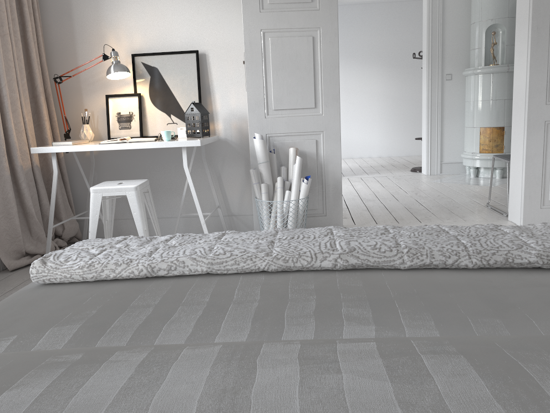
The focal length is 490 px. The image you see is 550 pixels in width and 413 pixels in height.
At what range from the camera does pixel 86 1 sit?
11.7 ft

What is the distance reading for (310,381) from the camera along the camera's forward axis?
56 cm

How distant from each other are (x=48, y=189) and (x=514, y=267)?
3.29 meters

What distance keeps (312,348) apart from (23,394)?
360 mm

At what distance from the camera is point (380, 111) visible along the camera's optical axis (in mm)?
9227

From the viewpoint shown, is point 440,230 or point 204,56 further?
point 204,56

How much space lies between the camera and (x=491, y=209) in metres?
4.31

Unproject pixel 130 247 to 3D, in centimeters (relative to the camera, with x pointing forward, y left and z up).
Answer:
(126, 37, -11)

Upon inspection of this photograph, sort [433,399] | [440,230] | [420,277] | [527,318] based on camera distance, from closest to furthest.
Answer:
[433,399] < [527,318] < [420,277] < [440,230]

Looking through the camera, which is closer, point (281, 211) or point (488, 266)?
point (488, 266)

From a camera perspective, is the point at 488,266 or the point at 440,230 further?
the point at 440,230

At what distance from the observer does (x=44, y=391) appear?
0.59m

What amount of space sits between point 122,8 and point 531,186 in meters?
3.23

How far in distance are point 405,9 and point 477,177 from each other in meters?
4.15

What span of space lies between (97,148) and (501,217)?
313 cm

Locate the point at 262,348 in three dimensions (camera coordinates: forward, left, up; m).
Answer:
(0.67, 0.02, -0.19)

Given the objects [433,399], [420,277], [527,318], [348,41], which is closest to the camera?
[433,399]

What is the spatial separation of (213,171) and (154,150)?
476 millimetres

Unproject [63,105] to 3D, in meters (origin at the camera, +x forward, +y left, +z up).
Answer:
(3.53, 1.52, 0.73)

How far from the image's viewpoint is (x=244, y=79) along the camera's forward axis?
3.60m

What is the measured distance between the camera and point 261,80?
345 cm

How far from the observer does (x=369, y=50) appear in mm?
9030

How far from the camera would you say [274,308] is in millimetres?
919
